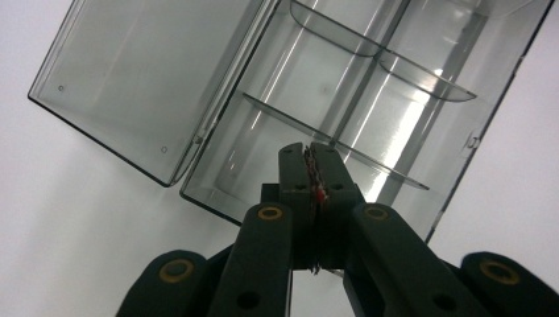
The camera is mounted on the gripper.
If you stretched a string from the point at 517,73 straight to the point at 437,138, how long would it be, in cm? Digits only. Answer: 6.9
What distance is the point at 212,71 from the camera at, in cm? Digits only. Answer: 18.5
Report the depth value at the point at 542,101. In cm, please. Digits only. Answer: 18.7
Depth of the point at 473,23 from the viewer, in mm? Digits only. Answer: 183
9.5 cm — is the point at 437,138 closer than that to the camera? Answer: no
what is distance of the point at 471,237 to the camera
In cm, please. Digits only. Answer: 18.9
